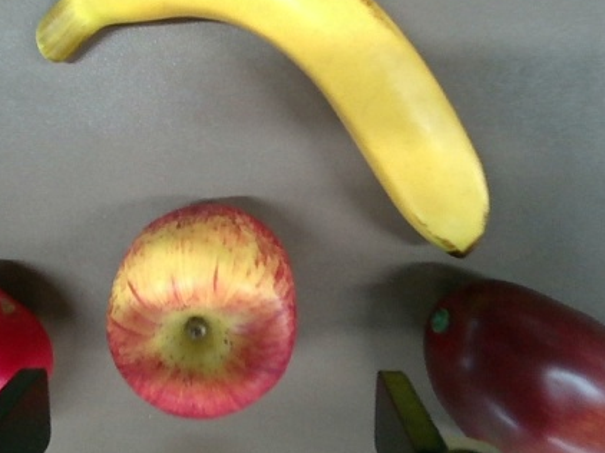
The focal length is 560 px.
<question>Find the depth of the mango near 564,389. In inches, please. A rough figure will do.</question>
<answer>8 in</answer>
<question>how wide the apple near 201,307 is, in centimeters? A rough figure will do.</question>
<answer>6 cm</answer>
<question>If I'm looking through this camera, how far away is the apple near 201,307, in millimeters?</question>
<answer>183 mm</answer>
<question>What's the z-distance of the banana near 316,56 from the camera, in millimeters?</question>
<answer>192 mm</answer>
